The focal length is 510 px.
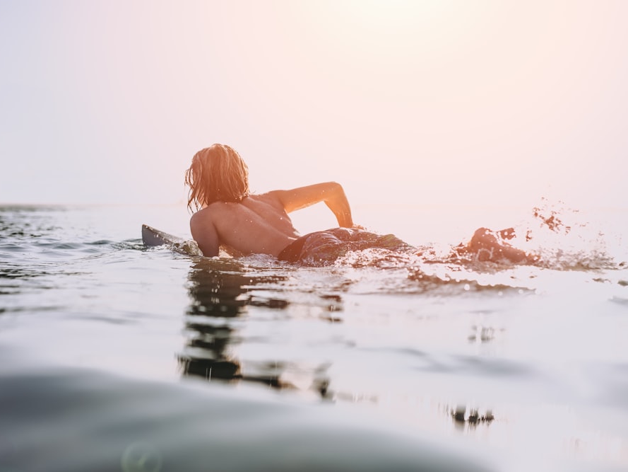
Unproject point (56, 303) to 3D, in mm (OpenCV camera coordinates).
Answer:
(-1394, 364, 2773)

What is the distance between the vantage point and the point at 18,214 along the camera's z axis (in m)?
19.5

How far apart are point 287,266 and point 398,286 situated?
140cm

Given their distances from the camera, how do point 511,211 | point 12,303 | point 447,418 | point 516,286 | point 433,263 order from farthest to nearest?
point 511,211 → point 433,263 → point 516,286 → point 12,303 → point 447,418

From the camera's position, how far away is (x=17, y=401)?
4.52 feet

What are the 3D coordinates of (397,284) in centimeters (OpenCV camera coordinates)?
(57, 33, 350)

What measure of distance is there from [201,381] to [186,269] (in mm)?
2865

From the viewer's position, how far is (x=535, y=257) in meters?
4.47

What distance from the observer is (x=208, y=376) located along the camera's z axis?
64.9 inches

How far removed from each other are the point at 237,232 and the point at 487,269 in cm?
235

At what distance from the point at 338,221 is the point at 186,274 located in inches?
94.8

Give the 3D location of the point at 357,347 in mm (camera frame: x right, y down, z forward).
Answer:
(171, 444, 2049)

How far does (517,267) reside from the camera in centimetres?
426

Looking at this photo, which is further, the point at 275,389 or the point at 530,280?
the point at 530,280

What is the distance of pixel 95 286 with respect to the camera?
338 centimetres

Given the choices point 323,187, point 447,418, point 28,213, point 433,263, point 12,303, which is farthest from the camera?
point 28,213

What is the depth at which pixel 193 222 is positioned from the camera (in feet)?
16.5

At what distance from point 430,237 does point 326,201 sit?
16.5ft

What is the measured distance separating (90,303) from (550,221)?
156 inches

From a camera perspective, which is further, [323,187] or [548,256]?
[323,187]

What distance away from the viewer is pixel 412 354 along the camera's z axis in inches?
77.7

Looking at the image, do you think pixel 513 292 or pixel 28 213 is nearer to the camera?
pixel 513 292

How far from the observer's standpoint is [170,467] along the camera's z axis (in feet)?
3.45
